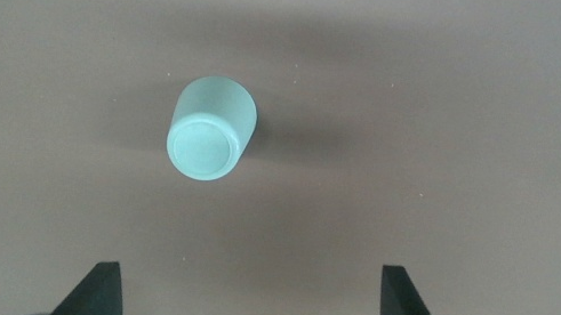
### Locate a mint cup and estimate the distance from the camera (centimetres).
[211, 128], 33cm

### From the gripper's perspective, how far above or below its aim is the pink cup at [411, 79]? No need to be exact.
pink cup not visible

